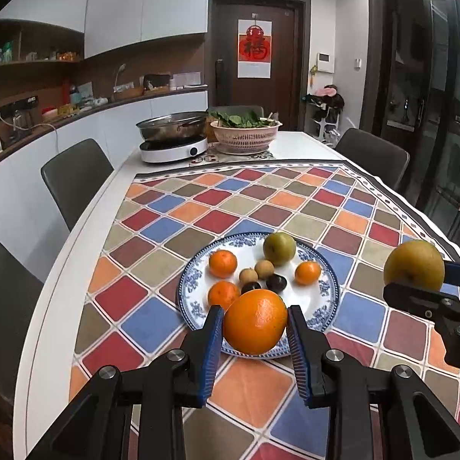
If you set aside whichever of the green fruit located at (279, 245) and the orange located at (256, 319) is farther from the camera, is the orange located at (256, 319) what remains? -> Yes
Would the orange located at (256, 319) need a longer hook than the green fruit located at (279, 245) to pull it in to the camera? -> No
